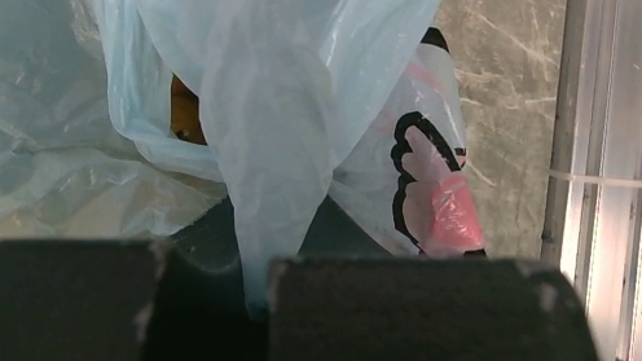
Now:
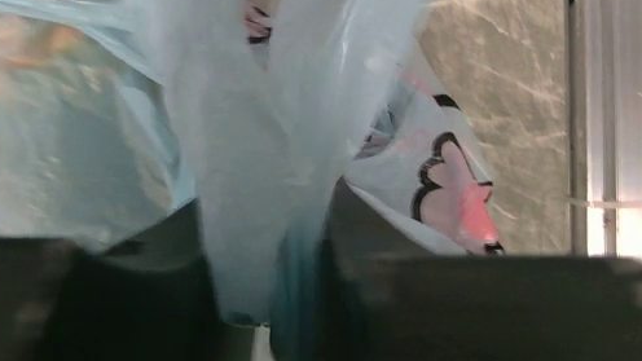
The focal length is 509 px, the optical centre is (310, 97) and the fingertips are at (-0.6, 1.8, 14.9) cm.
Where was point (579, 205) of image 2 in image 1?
[560, 177]
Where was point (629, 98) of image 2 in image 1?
[624, 70]
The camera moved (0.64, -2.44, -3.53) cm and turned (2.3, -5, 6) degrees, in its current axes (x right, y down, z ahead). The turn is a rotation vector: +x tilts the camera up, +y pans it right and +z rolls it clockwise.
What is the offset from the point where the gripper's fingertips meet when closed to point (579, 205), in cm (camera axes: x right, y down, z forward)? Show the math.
Same point in image 1: (560, 177)
Lens distortion: small
Corrected for the turn = (560, 177) rotated by (-2.3, 5, -6) degrees = (628, 172)
Parallax in x = 628 - 579 = 49 px
Pixels from centre = 628 - 310 = 318 px
Depth = (focal length * move right - pixels from centre * move ahead) / parallax = (509 * 0.64 - 318 * (-3.53)) / 49 = (325.76 - (-1122.54)) / 49 = 1448.3 / 49 = 29.6 cm
Right of the camera ~ 15.8 cm
Down from the camera ~ 6.3 cm
From the fingertips = (right, down, depth) - fingertips = (15.8, 6.3, 29.6) - (-0.6, 1.8, 14.9) = (16.4, 4.5, 14.7) cm
Between the fingers? no
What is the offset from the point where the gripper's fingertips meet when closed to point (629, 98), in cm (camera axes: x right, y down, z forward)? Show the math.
Same point in image 1: (624, 70)
Lens distortion: small
Corrected for the turn = (624, 70) rotated by (-2.3, 5, -6) degrees = (684, 52)
Parallax in x = 684 - 629 = 55 px
Pixels from centre = 684 - 310 = 374 px
Depth = (focal length * move right - pixels from centre * move ahead) / parallax = (509 * 0.64 - 374 * (-3.53)) / 55 = (325.76 - (-1320.22)) / 55 = 1645.98 / 55 = 29.9 cm
Right of the camera ~ 19.0 cm
Down from the camera ~ 0.1 cm
From the fingertips = (right, down, depth) - fingertips = (19.0, 0.1, 29.9) - (-0.6, 1.8, 14.9) = (19.6, -1.7, 15.0) cm
Between the fingers? no
